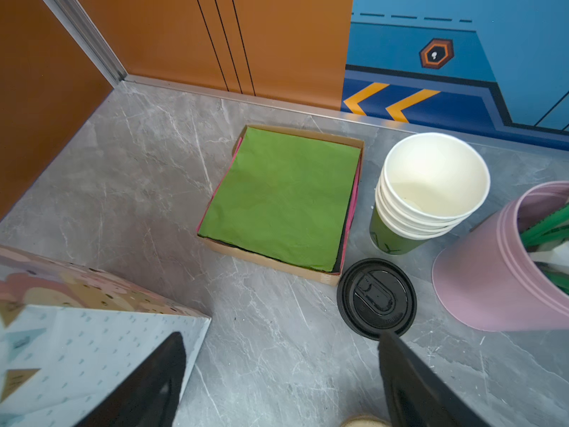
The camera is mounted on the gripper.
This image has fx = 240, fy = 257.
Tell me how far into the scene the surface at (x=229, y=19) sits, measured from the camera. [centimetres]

43.5 centimetres

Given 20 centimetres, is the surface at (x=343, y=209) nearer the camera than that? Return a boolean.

false

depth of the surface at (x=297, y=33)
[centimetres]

41.5 centimetres

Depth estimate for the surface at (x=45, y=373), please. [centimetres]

13.5 centimetres

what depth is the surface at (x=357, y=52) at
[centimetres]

40.7 centimetres

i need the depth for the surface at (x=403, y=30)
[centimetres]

35.8 centimetres

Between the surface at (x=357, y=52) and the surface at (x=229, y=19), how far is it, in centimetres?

24.0 centimetres

